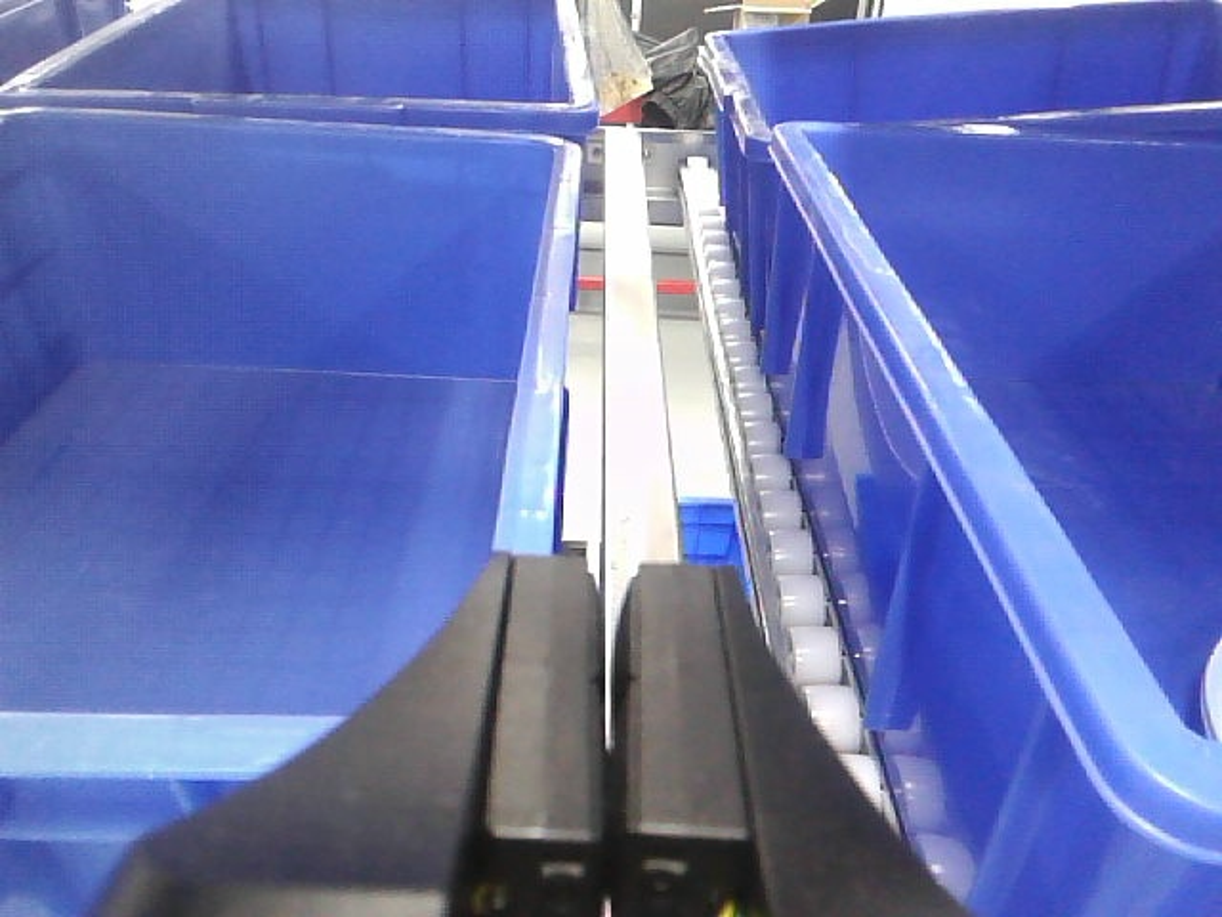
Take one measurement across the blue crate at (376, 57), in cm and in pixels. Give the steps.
Actual size ~ 33.7 cm
Endpoints: (91, 39), (586, 71)
Size in the image = sqrt((586 - 91)**2 + (71 - 39)**2) = 496 px
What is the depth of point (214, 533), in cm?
46.8
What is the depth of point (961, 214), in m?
0.568
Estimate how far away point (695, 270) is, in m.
0.798
